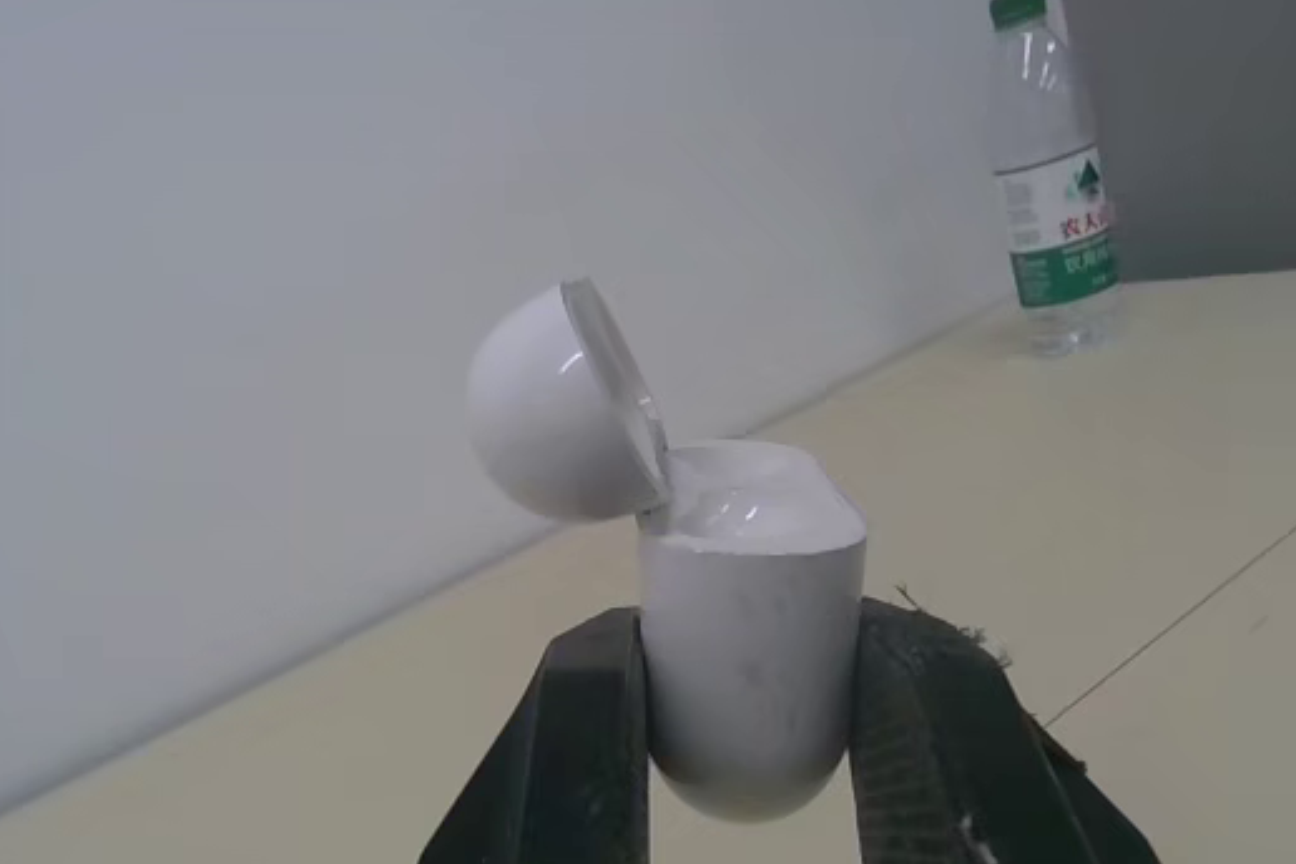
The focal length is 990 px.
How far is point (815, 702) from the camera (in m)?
0.086
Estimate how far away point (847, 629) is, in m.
0.086
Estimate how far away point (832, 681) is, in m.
0.086
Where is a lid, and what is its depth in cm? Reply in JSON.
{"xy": [568, 435], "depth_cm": 7.9}
